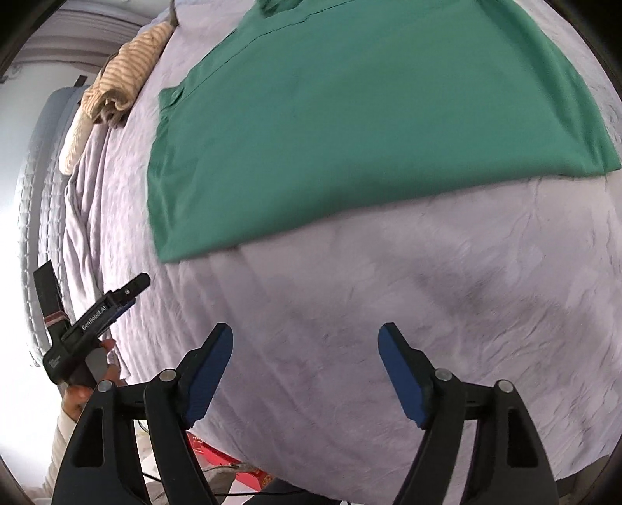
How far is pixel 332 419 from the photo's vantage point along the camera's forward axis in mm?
172

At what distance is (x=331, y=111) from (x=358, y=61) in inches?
2.12

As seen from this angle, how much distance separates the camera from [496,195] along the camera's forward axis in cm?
10.6

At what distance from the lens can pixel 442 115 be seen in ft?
0.39

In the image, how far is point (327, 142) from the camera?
0.532ft

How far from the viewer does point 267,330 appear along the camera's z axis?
0.20 metres

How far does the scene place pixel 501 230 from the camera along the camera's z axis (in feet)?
0.34

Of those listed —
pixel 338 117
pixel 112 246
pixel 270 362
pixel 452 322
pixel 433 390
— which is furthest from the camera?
pixel 112 246

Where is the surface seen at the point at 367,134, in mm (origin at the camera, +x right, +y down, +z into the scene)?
(44, -91, 146)

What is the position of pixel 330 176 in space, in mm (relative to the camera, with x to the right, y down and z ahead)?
(18, -62, 162)

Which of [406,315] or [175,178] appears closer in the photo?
[406,315]

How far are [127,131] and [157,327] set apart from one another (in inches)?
21.43

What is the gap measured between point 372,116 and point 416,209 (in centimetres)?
7.4

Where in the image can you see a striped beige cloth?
(124, 74)

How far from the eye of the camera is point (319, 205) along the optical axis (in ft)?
0.56

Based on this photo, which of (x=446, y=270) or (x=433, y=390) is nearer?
(x=433, y=390)

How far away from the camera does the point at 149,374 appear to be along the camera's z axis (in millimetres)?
386

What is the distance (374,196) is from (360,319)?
83 mm
